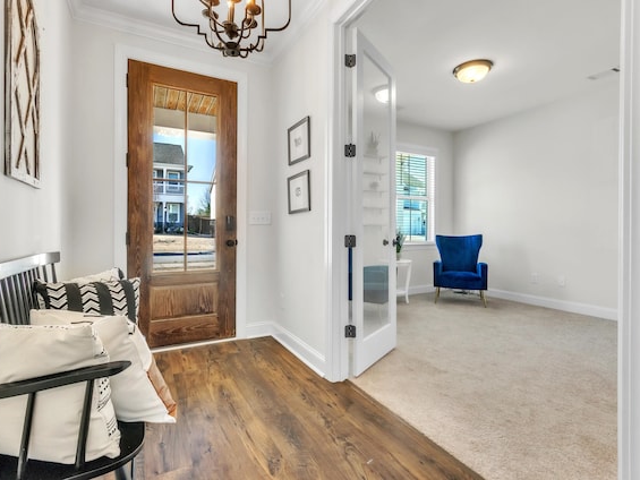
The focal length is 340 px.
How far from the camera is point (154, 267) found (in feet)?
8.95

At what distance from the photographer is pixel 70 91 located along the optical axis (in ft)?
7.73

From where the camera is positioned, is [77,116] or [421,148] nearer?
[77,116]

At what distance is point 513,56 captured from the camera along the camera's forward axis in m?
3.36

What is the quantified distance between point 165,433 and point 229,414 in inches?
12.5

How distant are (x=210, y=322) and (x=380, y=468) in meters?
1.95

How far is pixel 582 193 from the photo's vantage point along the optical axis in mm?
4204

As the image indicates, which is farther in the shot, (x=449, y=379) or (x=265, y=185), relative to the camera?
(x=265, y=185)

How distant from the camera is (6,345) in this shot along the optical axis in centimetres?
76

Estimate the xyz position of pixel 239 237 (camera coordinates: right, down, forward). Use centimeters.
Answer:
(-73, -3, 303)

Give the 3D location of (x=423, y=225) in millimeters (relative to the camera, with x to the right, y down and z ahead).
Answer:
(1681, -232, 5617)

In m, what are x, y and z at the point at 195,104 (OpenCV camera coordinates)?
(-1.07, -1.15, 2.86)

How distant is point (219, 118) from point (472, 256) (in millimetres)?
3731

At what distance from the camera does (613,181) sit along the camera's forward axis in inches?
154

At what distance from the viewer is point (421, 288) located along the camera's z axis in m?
5.49

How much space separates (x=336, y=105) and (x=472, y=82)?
7.43 ft

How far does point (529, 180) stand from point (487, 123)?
3.73ft

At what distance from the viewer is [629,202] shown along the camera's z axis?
928 mm

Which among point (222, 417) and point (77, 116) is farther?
point (77, 116)

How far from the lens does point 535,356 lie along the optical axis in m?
2.78

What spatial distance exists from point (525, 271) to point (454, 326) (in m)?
1.97

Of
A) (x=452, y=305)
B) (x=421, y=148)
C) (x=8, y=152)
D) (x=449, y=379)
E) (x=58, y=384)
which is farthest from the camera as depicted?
(x=421, y=148)

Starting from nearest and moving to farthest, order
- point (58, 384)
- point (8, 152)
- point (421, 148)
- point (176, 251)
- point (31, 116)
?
point (58, 384) → point (8, 152) → point (31, 116) → point (176, 251) → point (421, 148)
